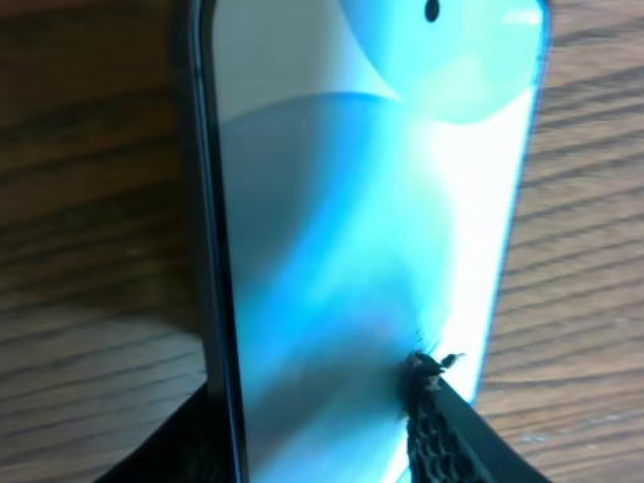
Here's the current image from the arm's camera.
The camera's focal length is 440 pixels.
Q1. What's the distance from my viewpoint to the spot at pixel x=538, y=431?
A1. 15.0 cm

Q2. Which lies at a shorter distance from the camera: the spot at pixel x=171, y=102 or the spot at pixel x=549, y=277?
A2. The spot at pixel x=171, y=102

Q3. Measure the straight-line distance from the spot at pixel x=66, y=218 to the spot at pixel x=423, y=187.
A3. 7.2 cm

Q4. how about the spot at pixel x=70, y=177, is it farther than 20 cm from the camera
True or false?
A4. False

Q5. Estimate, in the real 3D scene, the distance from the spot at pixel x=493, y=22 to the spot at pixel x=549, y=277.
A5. 7.2 cm

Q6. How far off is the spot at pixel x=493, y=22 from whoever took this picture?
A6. 8.2 cm

